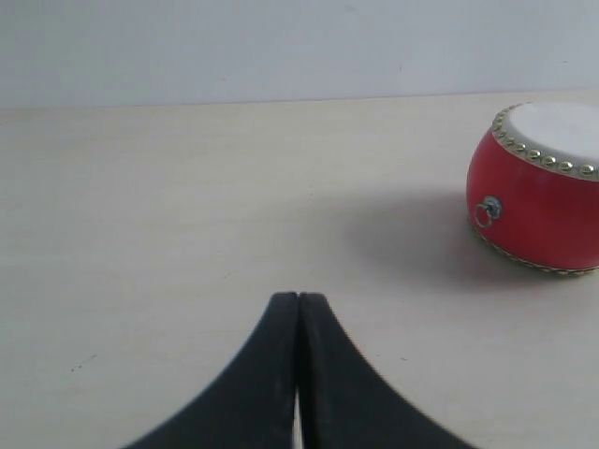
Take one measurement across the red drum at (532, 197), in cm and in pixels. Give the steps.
True size ≈ 13.4 cm
Edges: (532, 103), (532, 266)
Apparent size = 266 − 103 = 163 px
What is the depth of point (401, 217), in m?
0.428
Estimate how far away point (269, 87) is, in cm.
64.6
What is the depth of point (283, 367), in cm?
8.1
